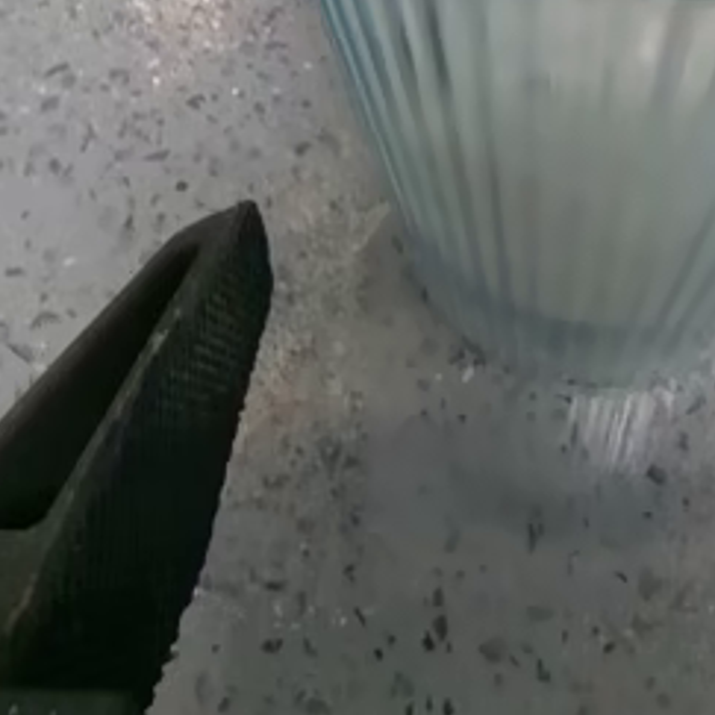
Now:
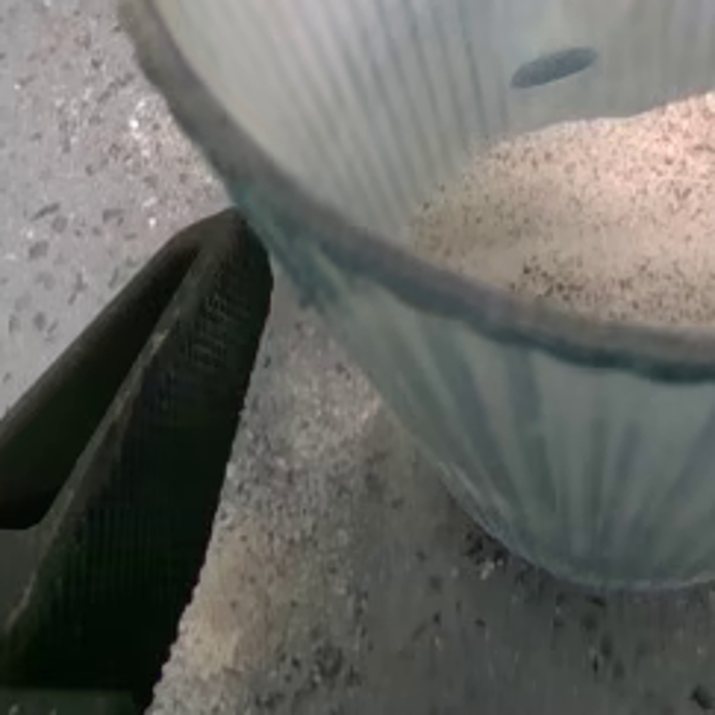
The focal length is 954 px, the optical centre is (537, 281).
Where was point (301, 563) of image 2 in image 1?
[301, 369]
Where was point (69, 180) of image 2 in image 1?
[76, 43]
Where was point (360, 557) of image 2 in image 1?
[355, 364]
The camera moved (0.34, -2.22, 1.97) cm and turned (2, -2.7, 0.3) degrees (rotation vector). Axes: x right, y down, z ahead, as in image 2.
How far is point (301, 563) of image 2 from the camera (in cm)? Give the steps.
Match in image 1: (301, 369)
Lens distortion: small
Corrected for the turn = (301, 369) rotated by (-2, 2.7, -0.3) degrees = (348, 403)
Parallax in y = 403 − 563 = -160 px
Pixels from centre = 403 − 281 = 122 px
Depth = (focal length × move down − pixels from centre × move ahead) ÷ parallax = (954 × (-2.22) − 122 × 1.97) ÷ (-160) = (-2117.88 − 240.34) ÷ (-160) = -2358.22 ÷ (-160) = 14.7 cm
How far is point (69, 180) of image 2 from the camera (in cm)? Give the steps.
Match in image 1: (76, 43)
Lens distortion: small
Corrected for the turn = (76, 43) rotated by (-2, 2.7, -0.3) degrees = (133, 85)
Parallax in y = 85 − 180 = -95 px
Pixels from centre = 85 − 281 = -196 px
Depth = (focal length × move down − pixels from centre × move ahead) ÷ parallax = (954 × (-2.22) − (-196) × 1.97) ÷ (-95) = (-2117.88 − (-386.12)) ÷ (-95) = -1731.76 ÷ (-95) = 18.2 cm
